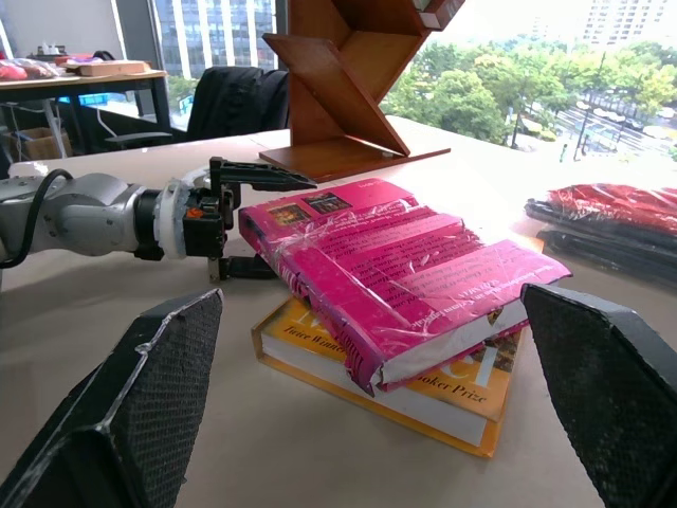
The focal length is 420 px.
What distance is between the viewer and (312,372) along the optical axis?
247 millimetres

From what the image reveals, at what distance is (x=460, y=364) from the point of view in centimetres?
23.7

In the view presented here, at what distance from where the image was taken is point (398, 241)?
0.303 meters

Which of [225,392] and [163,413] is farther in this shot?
[225,392]

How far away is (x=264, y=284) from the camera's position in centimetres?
33.4

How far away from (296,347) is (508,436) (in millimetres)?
126

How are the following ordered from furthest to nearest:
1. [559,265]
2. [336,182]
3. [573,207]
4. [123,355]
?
[336,182], [573,207], [559,265], [123,355]

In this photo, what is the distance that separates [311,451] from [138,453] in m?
0.162

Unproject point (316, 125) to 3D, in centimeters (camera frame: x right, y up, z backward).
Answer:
(-2.7, 20.9, -67.6)

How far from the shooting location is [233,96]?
3.153 feet

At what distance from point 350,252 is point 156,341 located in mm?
226

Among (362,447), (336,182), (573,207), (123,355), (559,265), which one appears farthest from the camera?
(336,182)

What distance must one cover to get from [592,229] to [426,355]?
25.4 centimetres

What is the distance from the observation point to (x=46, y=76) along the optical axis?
108.7 centimetres

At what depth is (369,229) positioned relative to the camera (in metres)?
0.321

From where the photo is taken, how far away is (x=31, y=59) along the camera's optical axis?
3.880 feet

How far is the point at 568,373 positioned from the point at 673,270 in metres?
0.350

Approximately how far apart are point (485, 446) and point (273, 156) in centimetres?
51.3

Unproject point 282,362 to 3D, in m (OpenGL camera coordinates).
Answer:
(-0.031, -0.067, -0.256)

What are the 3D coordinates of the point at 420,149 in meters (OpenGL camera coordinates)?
(0.141, 0.169, -0.676)

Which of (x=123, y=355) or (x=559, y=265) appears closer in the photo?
(x=123, y=355)

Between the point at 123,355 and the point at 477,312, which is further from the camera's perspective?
the point at 477,312

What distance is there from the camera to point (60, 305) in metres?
0.324
